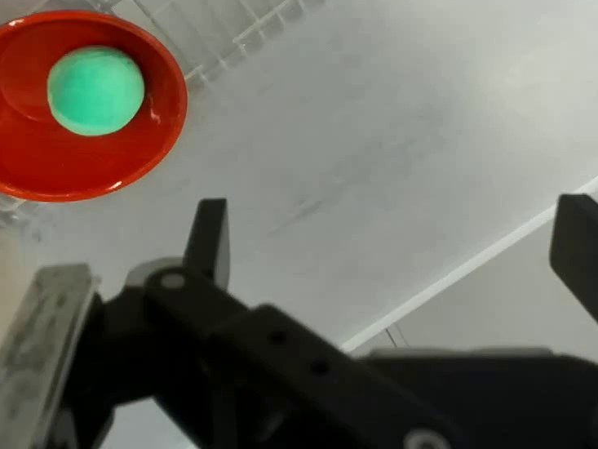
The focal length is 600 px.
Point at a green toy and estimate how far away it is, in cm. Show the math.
Position in the image: (95, 91)
Endpoints: (47, 94), (145, 88)
Size in the image = sqrt((145 - 47)**2 + (94 - 88)**2) = 98 px
Physical size ~ 6.5 cm
Depth = focal length * physical size / size in the image = 600 * 6.5 / 98 = 39.8 cm
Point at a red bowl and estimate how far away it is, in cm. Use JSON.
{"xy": [18, 142], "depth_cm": 43.8}
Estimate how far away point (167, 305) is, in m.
0.11
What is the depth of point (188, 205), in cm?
55.6
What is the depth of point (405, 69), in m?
0.55
